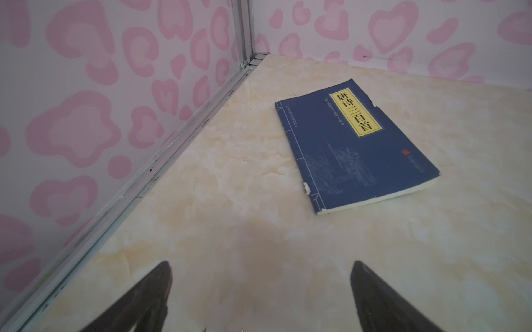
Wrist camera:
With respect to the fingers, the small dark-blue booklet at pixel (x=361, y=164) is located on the right.
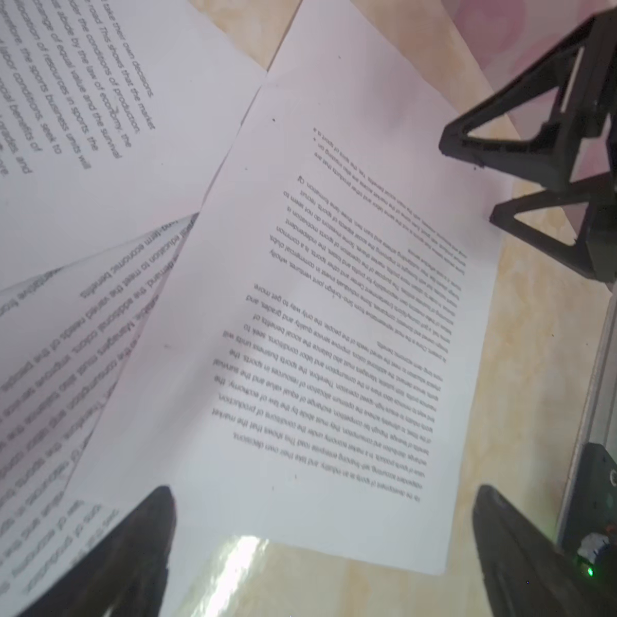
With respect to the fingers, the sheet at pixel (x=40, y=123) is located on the left.
